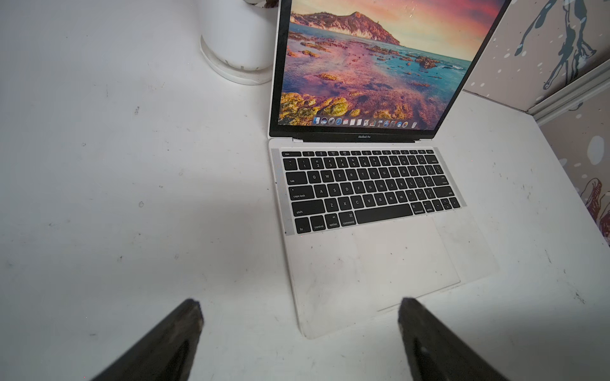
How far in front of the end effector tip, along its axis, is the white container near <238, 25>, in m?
Approx. 0.223 meters

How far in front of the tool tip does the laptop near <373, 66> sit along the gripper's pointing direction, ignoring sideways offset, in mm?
Approx. 228 millimeters

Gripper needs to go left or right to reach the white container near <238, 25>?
Left

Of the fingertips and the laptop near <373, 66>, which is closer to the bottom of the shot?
The fingertips

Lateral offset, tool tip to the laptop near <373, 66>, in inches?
3.4 inches right

